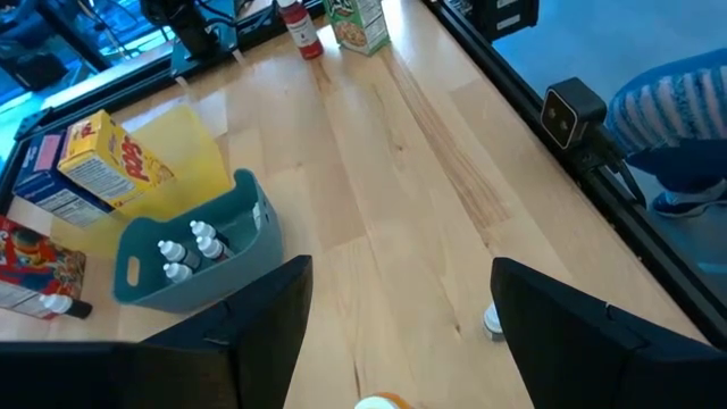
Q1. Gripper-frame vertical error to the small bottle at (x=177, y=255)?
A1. down 114 millimeters

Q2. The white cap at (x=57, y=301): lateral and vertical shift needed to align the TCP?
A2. left 330 millimeters / down 163 millimeters

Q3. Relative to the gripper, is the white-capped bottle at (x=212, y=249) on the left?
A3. yep

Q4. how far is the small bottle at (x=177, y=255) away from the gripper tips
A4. 326 millimeters

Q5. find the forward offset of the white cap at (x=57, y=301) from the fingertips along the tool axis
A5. 221 millimeters

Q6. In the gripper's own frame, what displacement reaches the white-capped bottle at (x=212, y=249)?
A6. left 159 millimeters / down 103 millimeters / forward 221 millimeters

